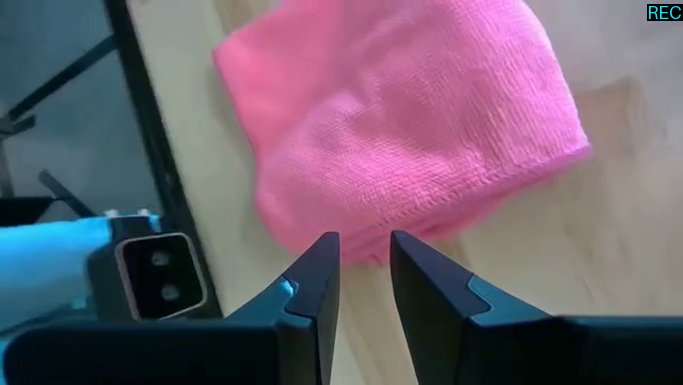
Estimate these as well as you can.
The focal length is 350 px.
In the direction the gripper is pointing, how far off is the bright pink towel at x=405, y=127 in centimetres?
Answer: 4.6 cm
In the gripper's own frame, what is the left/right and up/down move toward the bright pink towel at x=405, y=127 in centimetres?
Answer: Right 1.6 cm, up 2.9 cm
